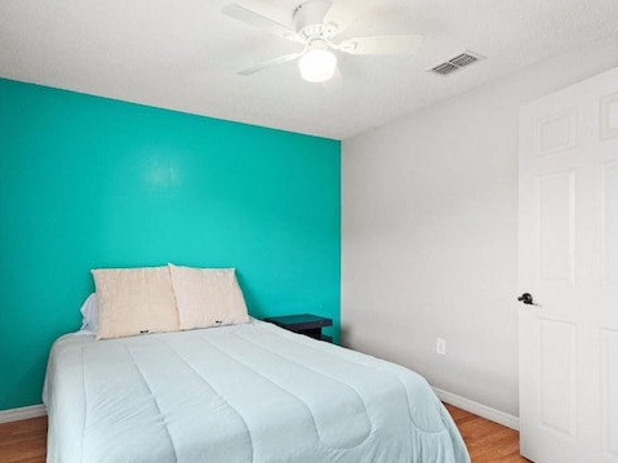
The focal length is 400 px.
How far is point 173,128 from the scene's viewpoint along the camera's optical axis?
324 cm

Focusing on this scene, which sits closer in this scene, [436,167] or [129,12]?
[129,12]

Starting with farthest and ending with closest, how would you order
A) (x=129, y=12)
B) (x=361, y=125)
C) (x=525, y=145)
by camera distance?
(x=361, y=125) > (x=525, y=145) > (x=129, y=12)

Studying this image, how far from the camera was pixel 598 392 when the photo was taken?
6.66ft

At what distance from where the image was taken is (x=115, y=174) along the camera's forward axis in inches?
117

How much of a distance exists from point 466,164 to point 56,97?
3.01 m

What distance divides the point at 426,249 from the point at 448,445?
1.76 m

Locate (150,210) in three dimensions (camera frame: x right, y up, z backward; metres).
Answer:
(-1.28, 0.16, -3.11)

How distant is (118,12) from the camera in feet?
6.33

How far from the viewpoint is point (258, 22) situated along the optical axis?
5.65 ft

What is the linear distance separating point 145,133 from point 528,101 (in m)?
2.72

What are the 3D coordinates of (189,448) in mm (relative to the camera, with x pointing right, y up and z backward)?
(-381, -686, -1213)

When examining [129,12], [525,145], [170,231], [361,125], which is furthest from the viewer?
[361,125]

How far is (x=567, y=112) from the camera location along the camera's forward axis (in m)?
2.24

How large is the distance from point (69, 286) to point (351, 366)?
212cm

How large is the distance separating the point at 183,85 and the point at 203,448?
2.38m

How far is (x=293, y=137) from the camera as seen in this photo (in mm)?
3943

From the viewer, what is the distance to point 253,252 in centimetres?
362

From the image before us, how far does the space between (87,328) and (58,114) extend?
1554 millimetres

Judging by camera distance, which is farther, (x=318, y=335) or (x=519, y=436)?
(x=318, y=335)

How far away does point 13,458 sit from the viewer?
79.4 inches

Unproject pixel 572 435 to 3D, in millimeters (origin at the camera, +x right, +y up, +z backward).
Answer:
(1319, -1034, -2123)

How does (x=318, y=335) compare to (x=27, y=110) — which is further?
(x=318, y=335)
